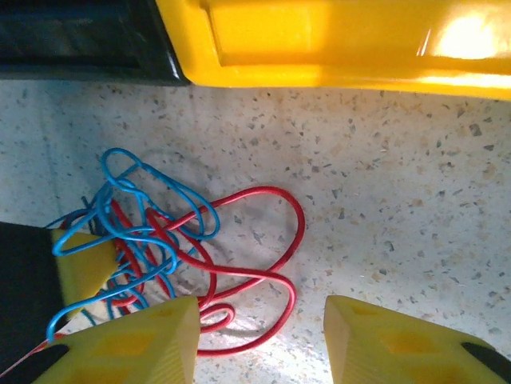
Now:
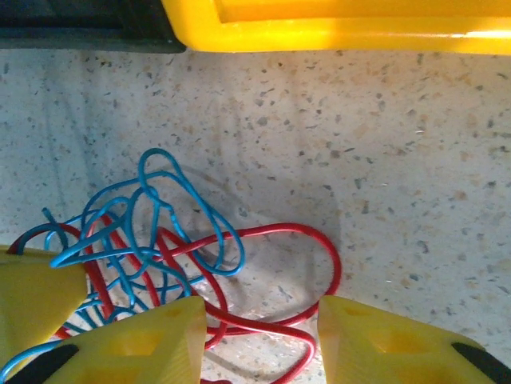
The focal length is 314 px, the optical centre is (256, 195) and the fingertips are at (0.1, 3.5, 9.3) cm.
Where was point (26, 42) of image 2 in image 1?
[45, 74]
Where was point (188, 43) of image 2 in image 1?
[193, 79]
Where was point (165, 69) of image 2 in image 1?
[170, 96]
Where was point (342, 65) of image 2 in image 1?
[320, 95]
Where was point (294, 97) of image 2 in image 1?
[280, 121]
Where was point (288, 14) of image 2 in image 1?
[279, 61]
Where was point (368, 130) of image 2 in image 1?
[342, 149]
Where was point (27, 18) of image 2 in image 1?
[50, 56]
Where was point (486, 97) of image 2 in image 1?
[435, 123]
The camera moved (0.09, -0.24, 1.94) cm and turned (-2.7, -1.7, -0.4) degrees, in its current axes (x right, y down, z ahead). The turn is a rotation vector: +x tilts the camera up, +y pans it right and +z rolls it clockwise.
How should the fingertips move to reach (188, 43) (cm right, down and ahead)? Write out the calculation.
Match in image 1: (193, 79)
Lens distortion: small
Without the rotation = (193, 79) rotated by (2.7, 1.7, 0.4) degrees = (202, 62)
Parallax in y = 62 - 43 = 19 px
Pixels from centre = 62 - 195 = -133 px
Depth = (focal length * move down - pixels from centre * move ahead) / parallax = (314 * (-0.24) - (-133) * 1.94) / 19 = (-75.36 - (-258.02)) / 19 = 182.66 / 19 = 9.6 cm
Right of the camera = (x - centre x) * depth / focal length = (188 - 256) * 9.6 / 314 = -2.1 cm
Down from the camera = (y - centre y) * depth / focal length = (43 - 195) * 9.6 / 314 = -4.6 cm
From the fingertips = (right, down, depth) - fingertips = (-2.1, -4.6, 9.6) - (0.1, 3.5, 9.3) = (-2.2, -8.1, 0.3) cm
Would the fingertips close on that exact spot? no
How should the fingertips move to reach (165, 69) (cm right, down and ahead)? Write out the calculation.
Match in image 1: (170, 96)
Lens distortion: small
Without the rotation = (170, 96) rotated by (2.7, 1.7, 0.4) degrees = (179, 80)
Parallax in x = 179 - 165 = 14 px
Pixels from centre = 179 - 256 = -77 px
Depth = (focal length * move right - pixels from centre * move ahead) / parallax = (314 * 0.09 - (-77) * 1.94) / 14 = (28.26 - (-149.38)) / 14 = 177.64 / 14 = 12.7 cm
Right of the camera = (x - centre x) * depth / focal length = (165 - 256) * 12.7 / 314 = -3.7 cm
Down from the camera = (y - centre y) * depth / focal length = (69 - 195) * 12.7 / 314 = -5.1 cm
From the fingertips = (right, down, depth) - fingertips = (-3.7, -5.1, 12.7) - (0.1, 3.5, 9.3) = (-3.8, -8.6, 3.4) cm
Would the fingertips close on that exact spot? no
